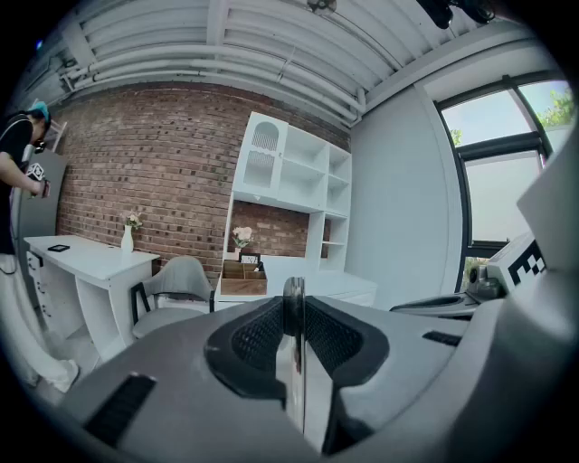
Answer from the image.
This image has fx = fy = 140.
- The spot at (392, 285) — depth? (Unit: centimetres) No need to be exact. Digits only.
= 98
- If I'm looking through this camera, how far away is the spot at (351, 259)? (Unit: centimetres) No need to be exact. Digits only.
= 140
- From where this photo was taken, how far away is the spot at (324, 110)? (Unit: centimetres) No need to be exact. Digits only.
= 132
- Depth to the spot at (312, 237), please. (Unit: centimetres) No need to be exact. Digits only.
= 119
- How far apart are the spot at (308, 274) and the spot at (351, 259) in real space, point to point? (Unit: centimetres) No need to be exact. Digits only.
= 68
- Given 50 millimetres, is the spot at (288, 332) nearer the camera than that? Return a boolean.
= False
